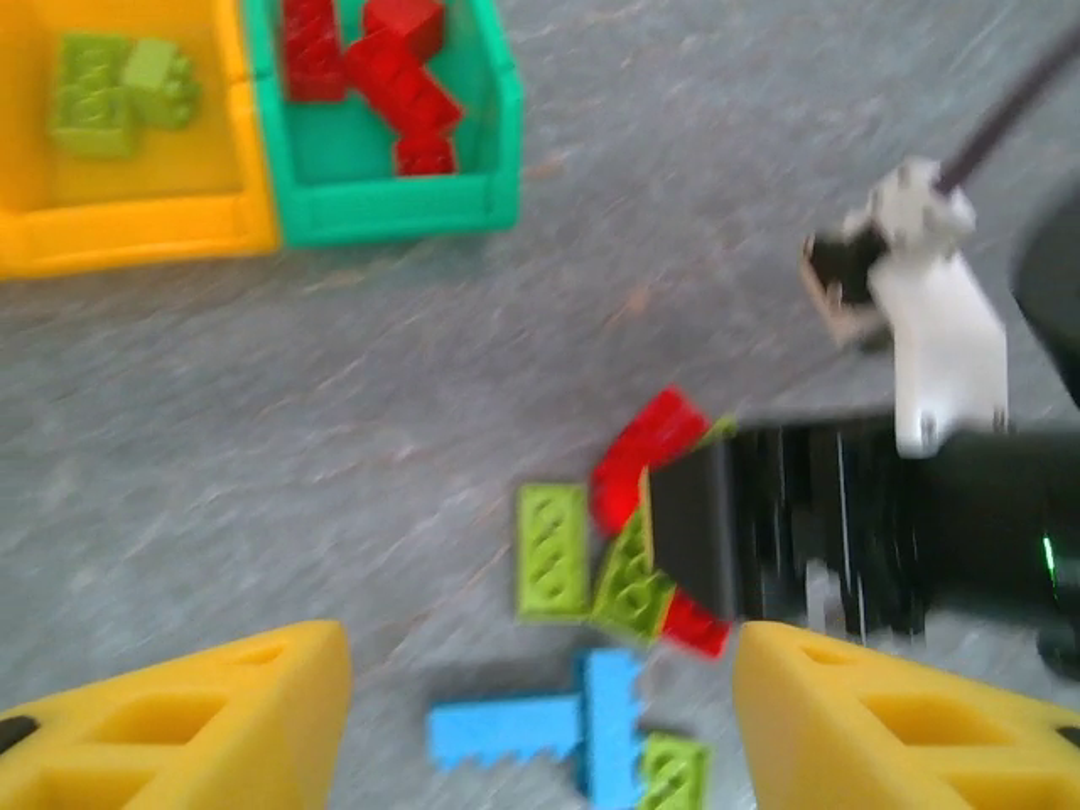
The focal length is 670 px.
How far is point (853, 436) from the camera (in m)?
0.179
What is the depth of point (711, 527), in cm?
20.3
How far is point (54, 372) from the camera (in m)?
0.316
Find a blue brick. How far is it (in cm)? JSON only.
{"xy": [515, 726], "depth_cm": 27.7}
